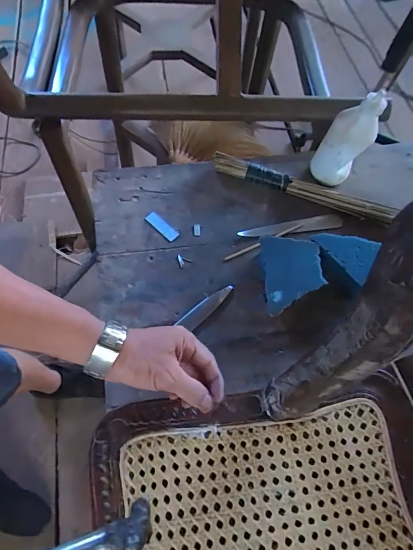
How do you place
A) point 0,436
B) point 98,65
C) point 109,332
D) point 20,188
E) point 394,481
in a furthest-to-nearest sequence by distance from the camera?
point 20,188 > point 98,65 > point 0,436 > point 394,481 > point 109,332

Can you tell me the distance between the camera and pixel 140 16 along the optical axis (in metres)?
1.55

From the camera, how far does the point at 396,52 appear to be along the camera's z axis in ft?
4.41

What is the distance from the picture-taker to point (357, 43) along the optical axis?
207.7cm

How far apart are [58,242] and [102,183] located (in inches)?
32.44

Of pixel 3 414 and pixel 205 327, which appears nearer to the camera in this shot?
pixel 205 327

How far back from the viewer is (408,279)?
18.1 cm

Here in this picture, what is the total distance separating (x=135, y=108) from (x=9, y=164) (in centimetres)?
115.9

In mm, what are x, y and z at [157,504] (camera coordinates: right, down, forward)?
(-53, 248, 387)

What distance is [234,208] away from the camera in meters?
0.60

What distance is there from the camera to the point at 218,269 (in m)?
0.55

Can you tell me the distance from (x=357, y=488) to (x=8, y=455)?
0.92 m

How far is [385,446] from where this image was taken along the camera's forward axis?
0.42m

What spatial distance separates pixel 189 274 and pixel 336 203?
27.8cm

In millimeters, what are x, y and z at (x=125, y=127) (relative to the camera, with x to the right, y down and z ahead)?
(-264, -481, 1169)

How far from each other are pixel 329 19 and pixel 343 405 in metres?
2.33

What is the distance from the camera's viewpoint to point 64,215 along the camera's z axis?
1.32 metres

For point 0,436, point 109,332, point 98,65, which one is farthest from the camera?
point 98,65

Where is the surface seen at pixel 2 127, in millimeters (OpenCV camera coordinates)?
(-911, -659, 1602)

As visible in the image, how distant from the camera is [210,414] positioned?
1.394 feet

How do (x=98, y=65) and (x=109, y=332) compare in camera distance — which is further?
(x=98, y=65)

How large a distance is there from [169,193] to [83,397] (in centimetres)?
70.7

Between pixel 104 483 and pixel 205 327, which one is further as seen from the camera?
pixel 205 327
